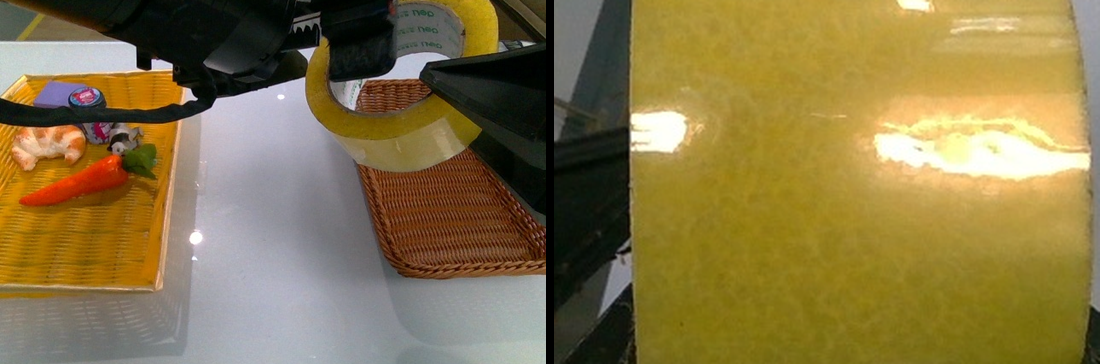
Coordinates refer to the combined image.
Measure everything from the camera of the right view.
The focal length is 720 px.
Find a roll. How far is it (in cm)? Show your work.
Pixel: (851, 224)
Edges: (632, 189), (1088, 180)
Span in pixels = √((1088 − 632)² + (189 − 180)²) = 456 px
Real span ≈ 4.7 cm
Depth = focal length × real span ÷ span in pixels = 720 × 4.7 ÷ 456 = 7.4 cm
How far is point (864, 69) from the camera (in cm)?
7.5
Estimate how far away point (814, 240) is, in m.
0.072
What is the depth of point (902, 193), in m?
0.073
